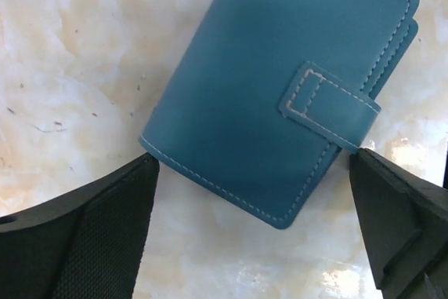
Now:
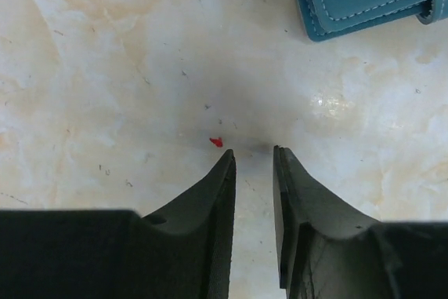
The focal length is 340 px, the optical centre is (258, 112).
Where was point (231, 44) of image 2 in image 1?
hidden
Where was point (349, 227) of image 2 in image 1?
on the gripper
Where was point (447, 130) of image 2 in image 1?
[327, 236]
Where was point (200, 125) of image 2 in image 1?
hidden
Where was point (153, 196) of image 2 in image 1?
out of view
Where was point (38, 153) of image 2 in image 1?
out of view
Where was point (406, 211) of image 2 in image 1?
out of view
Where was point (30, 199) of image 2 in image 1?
out of view
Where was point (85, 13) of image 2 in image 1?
out of view
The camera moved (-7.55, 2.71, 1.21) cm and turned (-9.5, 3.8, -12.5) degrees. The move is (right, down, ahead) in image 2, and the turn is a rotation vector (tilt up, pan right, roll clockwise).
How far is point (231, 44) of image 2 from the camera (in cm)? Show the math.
Same point in image 1: hidden, so can't triangulate
Estimated depth: about 14.7 cm
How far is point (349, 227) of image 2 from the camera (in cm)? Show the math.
Same point in image 1: it moves with the camera, so can't triangulate
Estimated depth: about 7.5 cm
